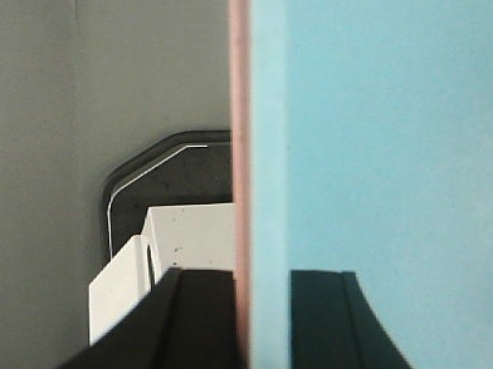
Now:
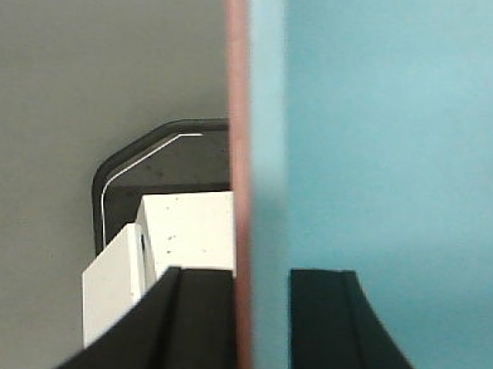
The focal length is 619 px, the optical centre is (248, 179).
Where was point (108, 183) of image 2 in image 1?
[115, 195]
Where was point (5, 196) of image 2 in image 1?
[13, 210]
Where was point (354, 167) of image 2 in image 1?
[364, 167]
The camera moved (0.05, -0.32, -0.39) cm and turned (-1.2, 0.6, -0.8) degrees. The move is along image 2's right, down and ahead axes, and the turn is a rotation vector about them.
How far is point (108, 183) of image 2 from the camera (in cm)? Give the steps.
Match in image 1: (115, 195)
Lens distortion: small
Corrected for the turn = (115, 195) rotated by (1.2, -0.6, 0.8) degrees = (108, 180)
Disparity in y = 180 - 183 = -3 px, too small to triangulate
Depth ~ 107.9 cm
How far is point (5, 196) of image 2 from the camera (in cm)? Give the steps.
Match in image 1: (13, 210)
Lens distortion: small
Corrected for the turn = (13, 210) rotated by (1.2, -0.6, 0.8) degrees = (5, 194)
Disparity in y = 194 - 196 = -2 px, too small to triangulate
Depth ~ 98.3 cm
